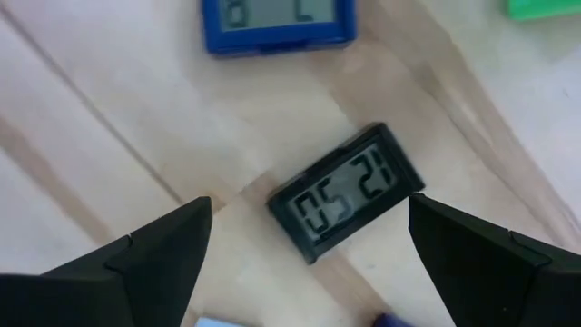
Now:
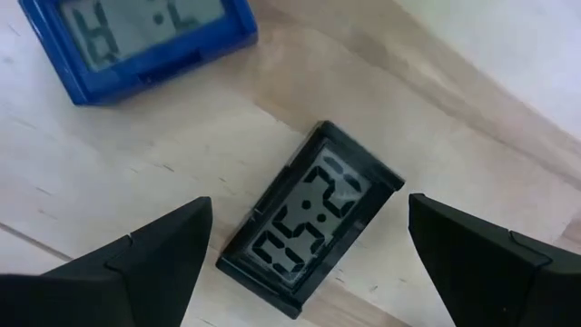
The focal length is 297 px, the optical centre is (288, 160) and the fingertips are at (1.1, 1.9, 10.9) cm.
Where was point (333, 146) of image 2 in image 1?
[380, 144]
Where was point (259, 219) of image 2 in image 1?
[306, 181]
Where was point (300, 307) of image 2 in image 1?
[315, 258]
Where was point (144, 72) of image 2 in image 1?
[260, 44]
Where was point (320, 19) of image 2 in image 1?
[399, 45]
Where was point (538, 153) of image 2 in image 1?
[530, 203]
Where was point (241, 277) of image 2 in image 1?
[279, 220]
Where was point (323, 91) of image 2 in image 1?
[383, 100]
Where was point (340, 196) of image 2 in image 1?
[373, 183]
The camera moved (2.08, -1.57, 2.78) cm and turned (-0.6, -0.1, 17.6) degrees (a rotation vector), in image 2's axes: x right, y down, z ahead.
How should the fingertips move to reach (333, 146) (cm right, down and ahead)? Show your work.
Same point in image 1: (380, 144)
Lens distortion: small
Without the rotation = (380, 144) rotated by (0.6, 0.1, -17.6) degrees = (371, 114)
Parallax in x = 371 − 333 = 38 px
Pixels from centre = 371 − 288 = 83 px
Depth = (focal length × move right − pixels from centre × move ahead) ÷ parallax = (297 × 2.08 − 83 × 2.78) ÷ 38 = (617.76 − 230.74) ÷ 38 = 387.02 ÷ 38 = 10.2 cm
Right of the camera = (x − centre x) × depth ÷ focal length = (333 − 288) × 10.2 ÷ 297 = 1.5 cm
Down from the camera = (y − centre y) × depth ÷ focal length = (146 − 160) × 10.2 ÷ 297 = -0.5 cm
Offset = (right, down, depth) − fingertips = (1.5, -0.5, 10.2) − (1.1, 1.9, 10.9) = (0.4, -2.4, -0.7) cm
Between the fingers? no
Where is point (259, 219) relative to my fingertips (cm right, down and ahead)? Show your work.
Same point in image 1: (306, 181)
Lens distortion: small
Without the rotation = (306, 181) rotated by (0.6, 0.1, -17.6) degrees = (312, 171)
Parallax in x = 312 − 259 = 53 px
Pixels from centre = 312 − 288 = 24 px
Depth = (focal length × move right − pixels from centre × move ahead) ÷ parallax = (297 × 2.08 − 24 × 2.78) ÷ 53 = (617.76 − 66.72) ÷ 53 = 551.04 ÷ 53 = 10.4 cm
Right of the camera = (x − centre x) × depth ÷ focal length = (259 − 288) × 10.4 ÷ 297 = -1.0 cm
Down from the camera = (y − centre y) × depth ÷ focal length = (219 − 160) × 10.4 ÷ 297 = 2.1 cm
Offset = (right, down, depth) − fingertips = (-1.0, 2.1, 10.4) − (1.1, 1.9, 10.9) = (-2.1, 0.2, -0.5) cm
Between the fingers? maybe
